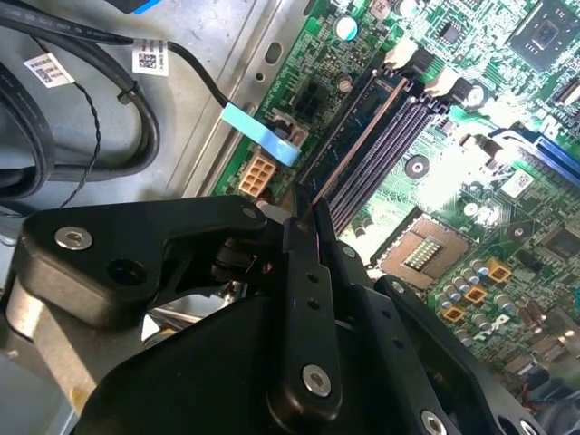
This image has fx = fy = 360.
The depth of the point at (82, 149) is 179 mm.
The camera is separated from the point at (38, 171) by 153 mm.
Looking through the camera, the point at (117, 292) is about 64 mm away.
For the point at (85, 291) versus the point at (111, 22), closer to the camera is the point at (85, 291).
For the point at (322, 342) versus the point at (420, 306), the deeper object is the point at (420, 306).
